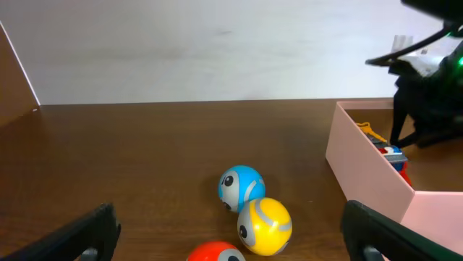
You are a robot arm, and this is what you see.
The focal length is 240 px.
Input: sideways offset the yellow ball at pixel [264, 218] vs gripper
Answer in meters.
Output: right 0.032
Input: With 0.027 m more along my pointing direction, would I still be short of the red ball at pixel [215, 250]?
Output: Yes.
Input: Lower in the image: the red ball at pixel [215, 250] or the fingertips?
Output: The red ball at pixel [215, 250].
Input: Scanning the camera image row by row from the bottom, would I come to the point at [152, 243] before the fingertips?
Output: Yes.
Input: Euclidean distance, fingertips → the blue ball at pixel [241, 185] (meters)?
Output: 0.185
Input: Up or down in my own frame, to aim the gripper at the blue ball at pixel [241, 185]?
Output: down
